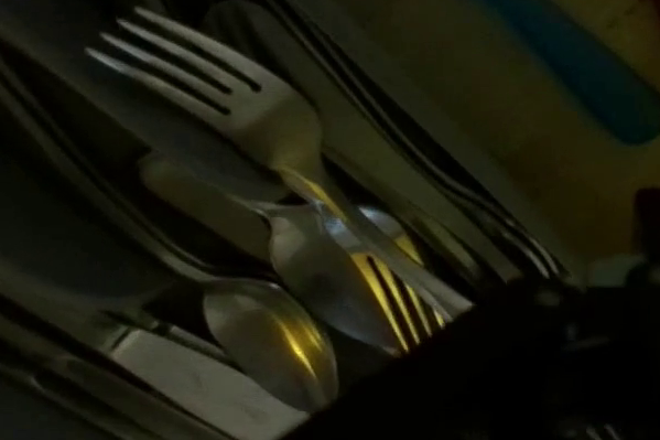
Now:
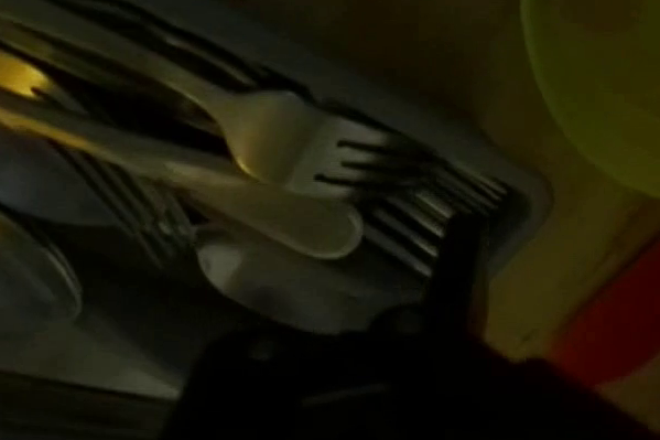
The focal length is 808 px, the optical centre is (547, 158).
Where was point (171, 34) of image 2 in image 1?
[515, 235]
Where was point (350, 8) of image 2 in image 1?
[596, 225]
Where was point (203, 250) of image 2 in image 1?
hidden
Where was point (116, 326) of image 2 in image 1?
hidden
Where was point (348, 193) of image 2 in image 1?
hidden
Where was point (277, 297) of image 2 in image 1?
hidden
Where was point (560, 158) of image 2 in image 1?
out of view
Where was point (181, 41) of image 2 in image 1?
[520, 241]
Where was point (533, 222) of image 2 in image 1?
out of view
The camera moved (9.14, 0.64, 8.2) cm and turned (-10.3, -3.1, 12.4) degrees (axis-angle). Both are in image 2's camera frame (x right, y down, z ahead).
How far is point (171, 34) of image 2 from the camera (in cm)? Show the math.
Same point in image 1: (515, 235)
Lens distortion: small
With the camera's turn undone = (515, 235) rotated by (10.3, 3.1, -12.4) degrees = (560, 91)
Disparity in x = 560 - 171 = 389 px
Pixels from centre = 560 - 547 = 13 px
Depth = (focal length * move right - pixels from centre * move ahead) / disparity = (808 * 9.14 - 13 * 8.2) / 389 = (7385.12 - 106.6) / 389 = 7278.52 / 389 = 18.7 cm
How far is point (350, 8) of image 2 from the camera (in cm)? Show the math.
Same point in image 1: (596, 225)
Lens distortion: small
With the camera's turn undone = (596, 225) rotated by (10.3, 3.1, -12.4) degrees = (638, 63)
Disparity in x = 638 - 350 = 288 px
Pixels from centre = 638 - 547 = 91 px
Depth = (focal length * move right - pixels from centre * move ahead) / disparity = (808 * 9.14 - 91 * 8.2) / 288 = (7385.12 - 746.2) / 288 = 6638.92 / 288 = 23.1 cm
